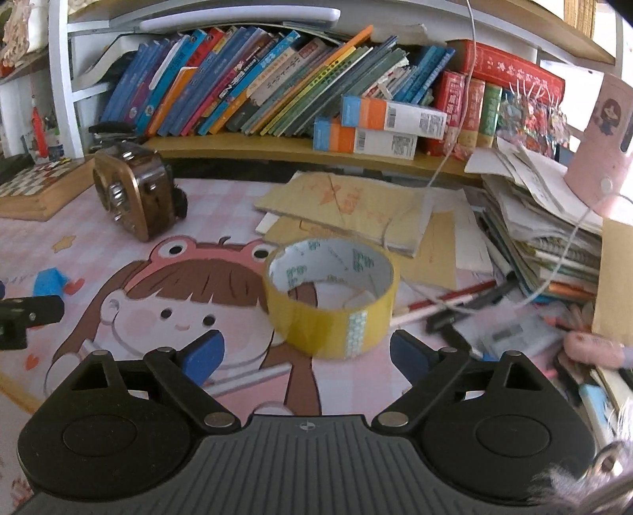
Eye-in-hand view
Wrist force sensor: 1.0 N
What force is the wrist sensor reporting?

1.0 N

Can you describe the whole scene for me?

A cluttered desk is covered with a pink checked mat showing a cartoon girl, with a roll of tape standing on it between the gripper's fingers. Behind it are envelopes, stacks of paper and assorted small items. A shelf at the back holds a row of leaning books.

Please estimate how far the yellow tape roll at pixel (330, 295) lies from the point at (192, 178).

320 mm

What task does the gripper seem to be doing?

Probably picking up or placing the tape roll

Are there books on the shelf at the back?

Yes, a whole row of them.

